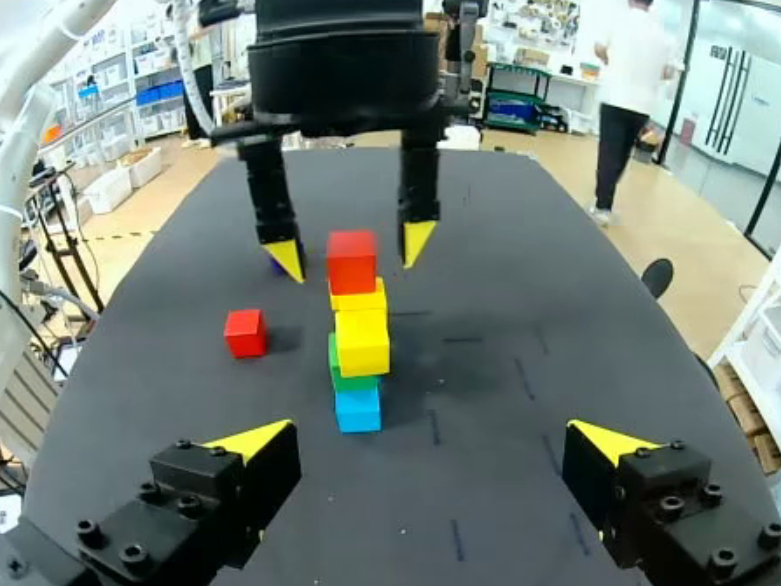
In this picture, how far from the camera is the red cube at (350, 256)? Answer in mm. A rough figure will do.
around 217 mm

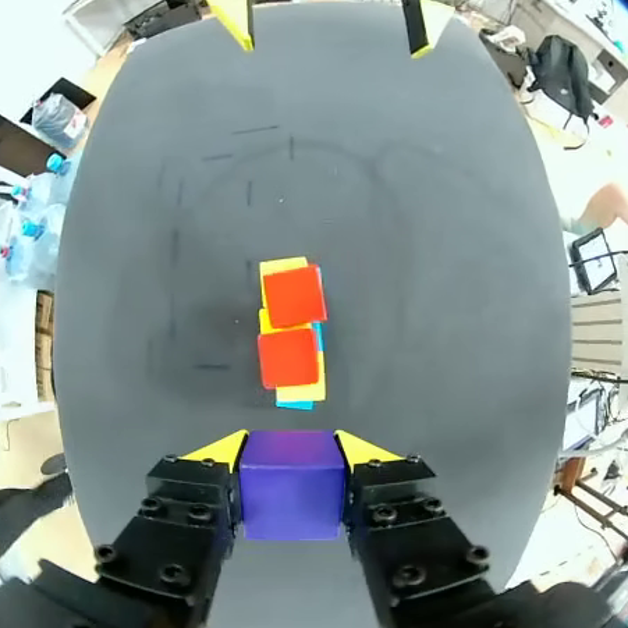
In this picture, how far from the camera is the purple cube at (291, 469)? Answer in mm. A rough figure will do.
around 77 mm

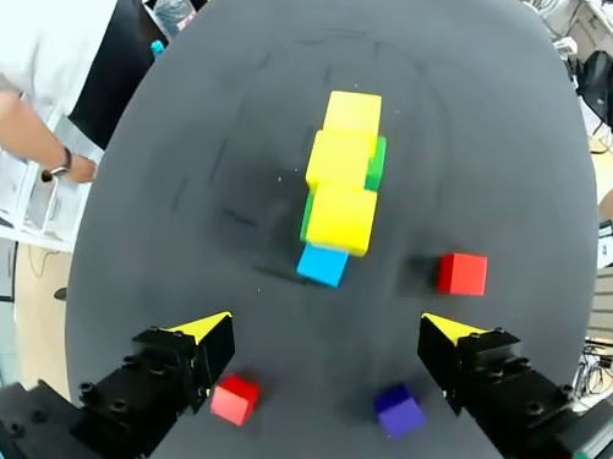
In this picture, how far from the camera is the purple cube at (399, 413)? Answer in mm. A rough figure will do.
around 150 mm

